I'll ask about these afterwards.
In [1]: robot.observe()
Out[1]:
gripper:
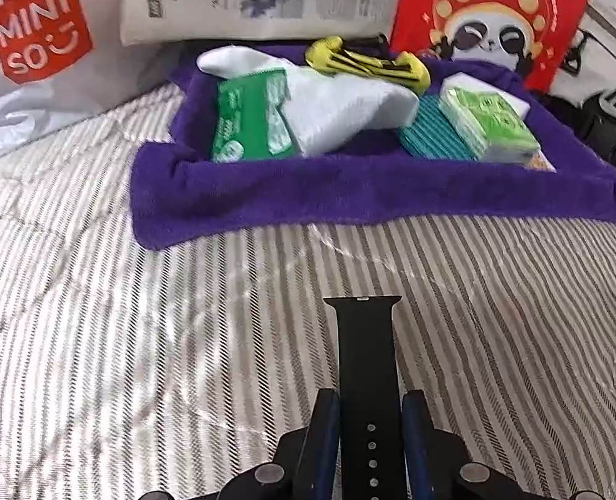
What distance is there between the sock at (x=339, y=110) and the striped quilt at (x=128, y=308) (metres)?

0.153 m

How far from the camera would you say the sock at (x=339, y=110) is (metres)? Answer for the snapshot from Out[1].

0.205 m

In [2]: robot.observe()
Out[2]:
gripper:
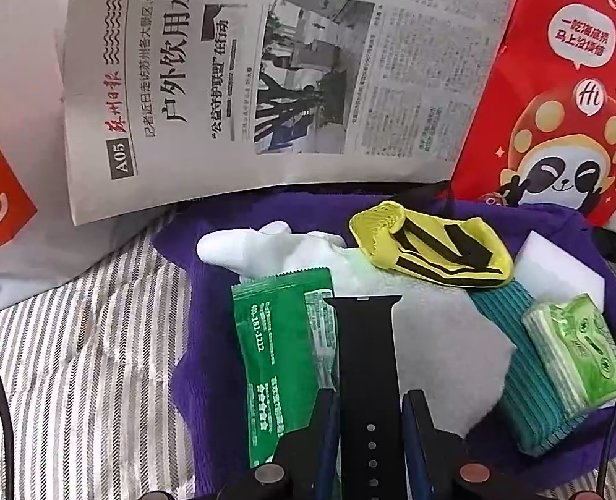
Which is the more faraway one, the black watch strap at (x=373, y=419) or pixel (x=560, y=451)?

pixel (x=560, y=451)

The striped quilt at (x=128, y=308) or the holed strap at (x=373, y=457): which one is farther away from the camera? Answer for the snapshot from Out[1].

the striped quilt

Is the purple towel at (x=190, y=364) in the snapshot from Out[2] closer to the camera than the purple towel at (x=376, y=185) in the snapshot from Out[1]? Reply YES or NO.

YES

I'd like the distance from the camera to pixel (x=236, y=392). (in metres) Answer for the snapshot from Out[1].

0.150 m

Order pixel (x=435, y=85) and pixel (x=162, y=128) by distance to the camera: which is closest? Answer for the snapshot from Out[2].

pixel (x=162, y=128)

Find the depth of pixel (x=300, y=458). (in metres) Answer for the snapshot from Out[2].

0.079 m

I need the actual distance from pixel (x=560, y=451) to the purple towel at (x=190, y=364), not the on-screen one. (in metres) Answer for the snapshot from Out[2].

0.208 m

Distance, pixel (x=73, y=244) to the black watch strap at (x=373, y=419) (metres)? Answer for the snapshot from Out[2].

0.209 m

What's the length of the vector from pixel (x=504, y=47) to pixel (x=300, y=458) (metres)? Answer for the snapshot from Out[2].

0.268 m

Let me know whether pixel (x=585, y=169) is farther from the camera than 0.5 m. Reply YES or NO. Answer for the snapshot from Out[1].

NO

